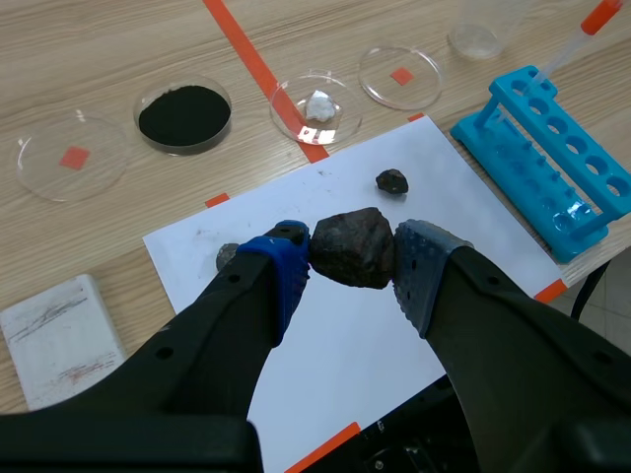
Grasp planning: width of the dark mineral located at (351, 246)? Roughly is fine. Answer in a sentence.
It measures about 1 in.
